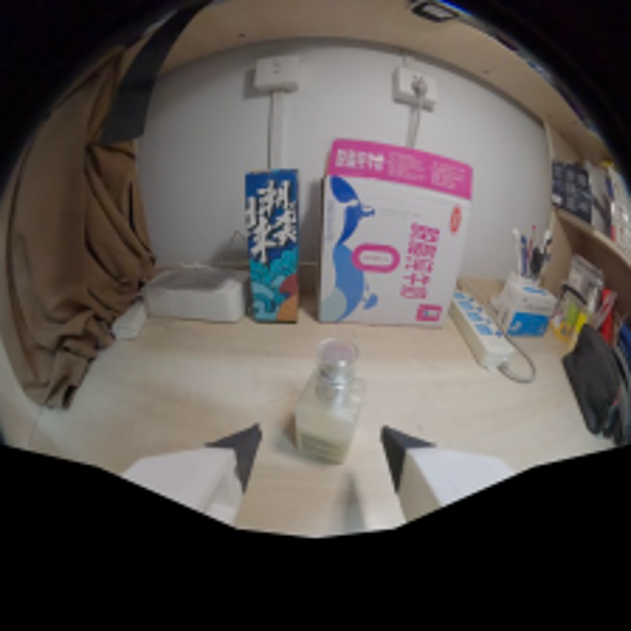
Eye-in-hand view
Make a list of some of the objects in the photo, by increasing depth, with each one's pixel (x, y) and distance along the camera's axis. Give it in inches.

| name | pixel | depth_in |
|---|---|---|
| glass perfume bottle | [328, 412] | 6.5 |
| blue box | [271, 198] | 11.7 |
| white power strip | [485, 342] | 12.1 |
| pink and white milk box | [395, 221] | 12.1 |
| white plastic box | [204, 294] | 14.5 |

